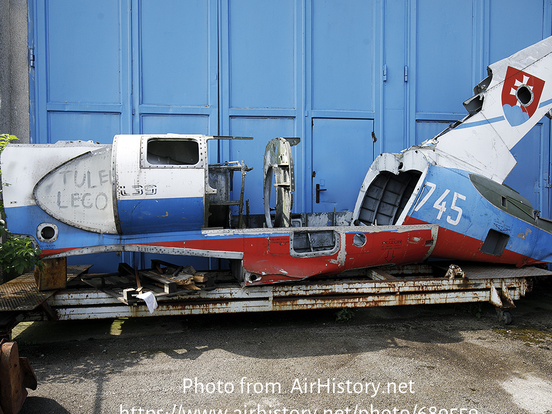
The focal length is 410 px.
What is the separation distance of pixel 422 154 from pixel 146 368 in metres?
3.74

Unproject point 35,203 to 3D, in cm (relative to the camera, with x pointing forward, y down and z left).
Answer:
(411, -3, 232)

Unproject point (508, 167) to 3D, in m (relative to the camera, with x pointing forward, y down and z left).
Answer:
(5.51, -0.55, -3.22)

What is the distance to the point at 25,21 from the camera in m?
6.09

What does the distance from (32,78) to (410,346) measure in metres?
6.21

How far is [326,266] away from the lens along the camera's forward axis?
4590 mm

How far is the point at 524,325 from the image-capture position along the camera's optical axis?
483 cm

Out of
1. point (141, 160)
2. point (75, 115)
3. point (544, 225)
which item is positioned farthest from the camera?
point (75, 115)

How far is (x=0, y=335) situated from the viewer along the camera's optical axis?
3.95 m

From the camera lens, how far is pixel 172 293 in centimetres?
421

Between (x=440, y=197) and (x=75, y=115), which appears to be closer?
(x=440, y=197)

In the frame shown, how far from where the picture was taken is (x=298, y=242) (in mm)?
5099

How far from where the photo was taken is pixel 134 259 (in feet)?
20.4

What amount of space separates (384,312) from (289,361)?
198 centimetres

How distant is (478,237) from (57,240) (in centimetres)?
467

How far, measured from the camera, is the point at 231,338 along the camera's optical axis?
4473 mm

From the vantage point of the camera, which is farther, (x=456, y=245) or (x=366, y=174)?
(x=366, y=174)

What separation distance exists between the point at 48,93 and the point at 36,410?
184 inches

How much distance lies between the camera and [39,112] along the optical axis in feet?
20.2

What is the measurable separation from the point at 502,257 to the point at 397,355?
7.10 ft

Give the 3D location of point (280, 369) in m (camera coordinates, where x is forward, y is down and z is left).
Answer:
(3.72, 1.47, -0.04)

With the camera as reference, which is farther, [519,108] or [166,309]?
[519,108]

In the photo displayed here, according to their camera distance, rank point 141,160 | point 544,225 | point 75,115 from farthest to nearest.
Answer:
point 75,115, point 544,225, point 141,160
